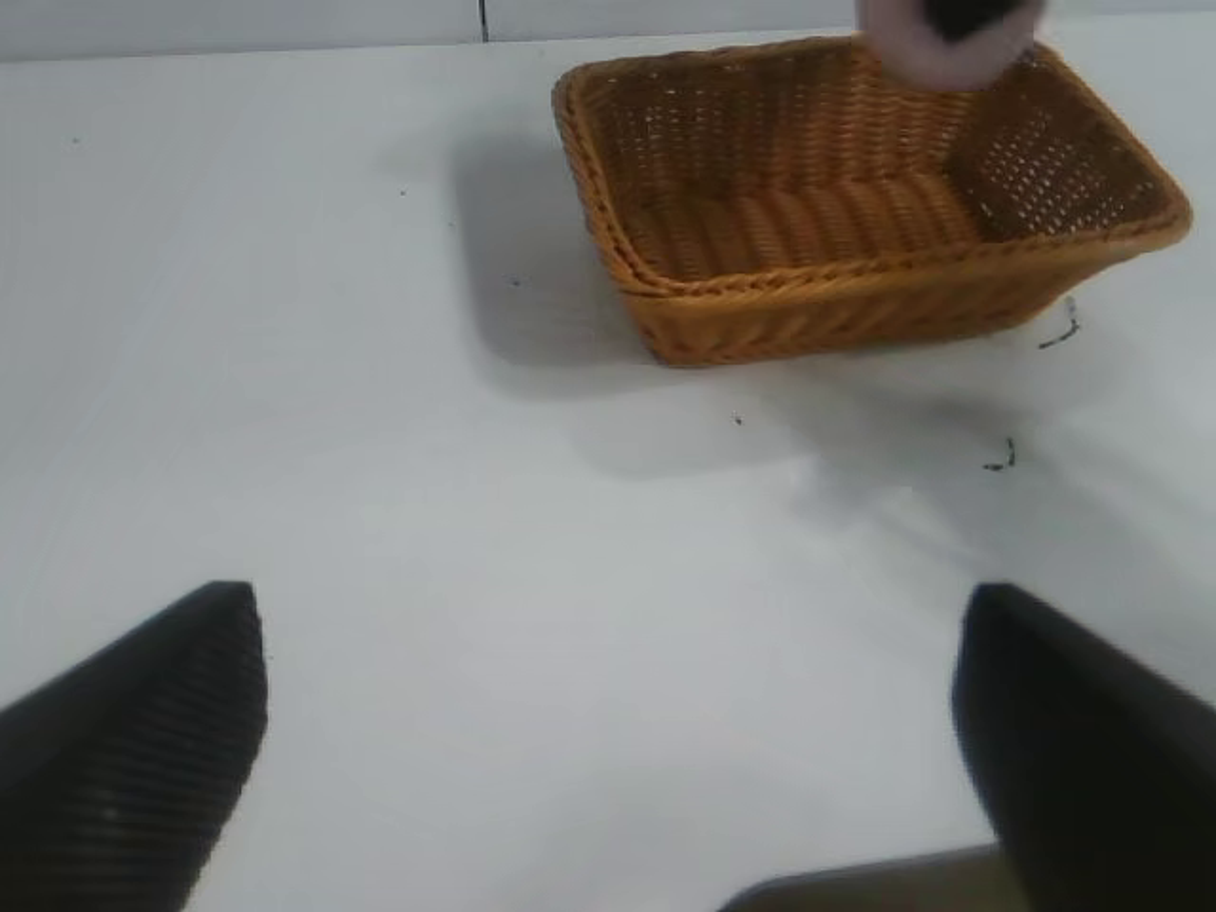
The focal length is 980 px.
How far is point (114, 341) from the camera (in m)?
0.452
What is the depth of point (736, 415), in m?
0.444
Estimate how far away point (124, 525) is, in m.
0.393
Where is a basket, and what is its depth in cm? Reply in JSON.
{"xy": [787, 200], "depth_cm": 52.9}
